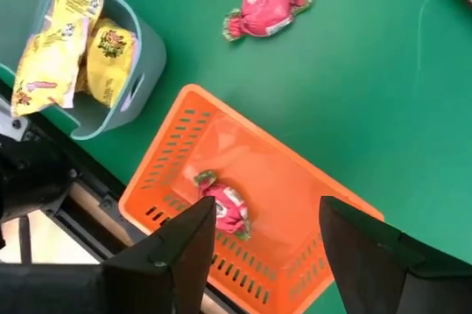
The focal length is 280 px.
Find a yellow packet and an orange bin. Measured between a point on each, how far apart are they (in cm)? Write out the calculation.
Yellow packet: pixel (47, 68), depth ≈ 22.0 cm
Orange bin: pixel (271, 275), depth ≈ 24.6 cm
Offset across the image ≈ 24.8 cm
Depth offset = 24.6 - 22.0 = 2.6 cm
Distance = √(offset across the image² + depth offset²) = √(24.8² + 2.6²) = 24.9 cm
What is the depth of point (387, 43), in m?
0.203
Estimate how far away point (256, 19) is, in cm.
20.3
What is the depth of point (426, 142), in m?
0.209
